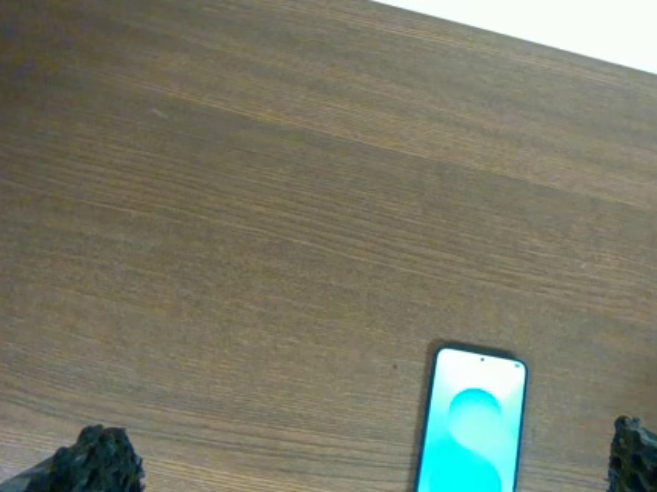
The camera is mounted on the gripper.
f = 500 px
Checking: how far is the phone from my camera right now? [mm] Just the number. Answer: 382
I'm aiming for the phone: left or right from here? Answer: right
